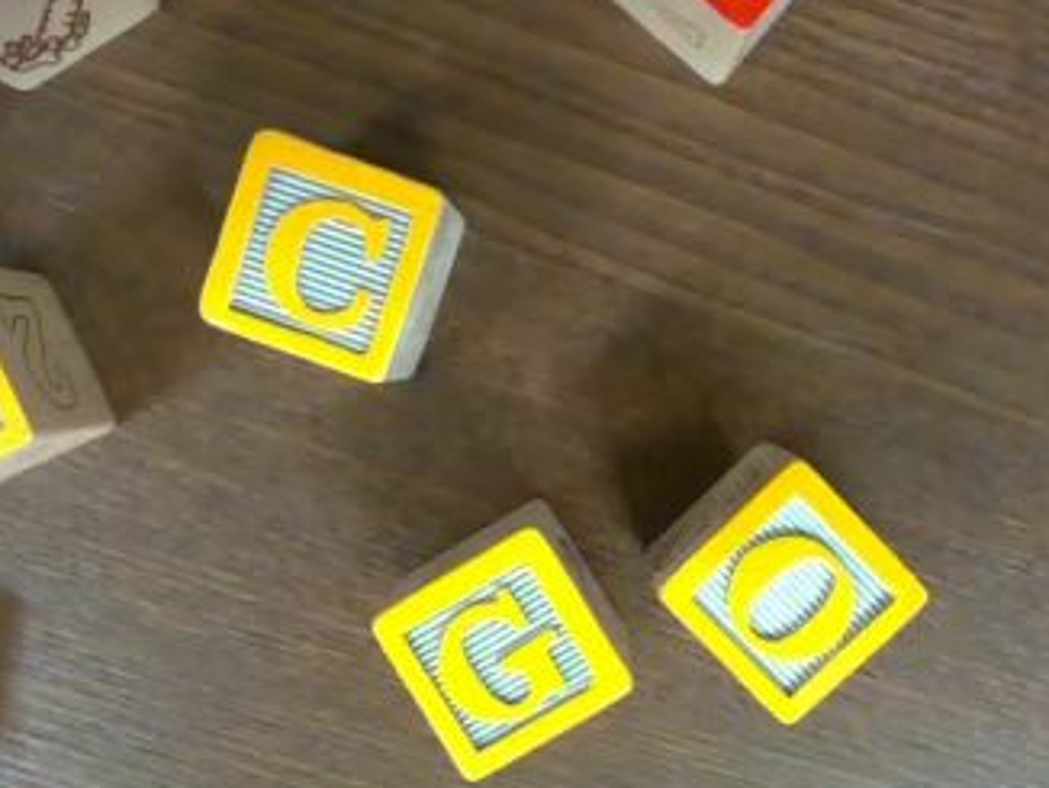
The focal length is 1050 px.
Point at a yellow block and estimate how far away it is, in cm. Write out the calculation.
Location: (316, 194)
Endpoints: (296, 356), (364, 165)
Apparent span = sqrt((364 - 296)**2 + (356 - 165)**2) = 203 px
Physical span ~ 3.0 cm
Distance = focal length * physical span / apparent span = 1050 * 3.0 / 203 = 15.5 cm
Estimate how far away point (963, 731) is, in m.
0.192
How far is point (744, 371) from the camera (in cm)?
18.4
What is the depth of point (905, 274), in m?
0.183
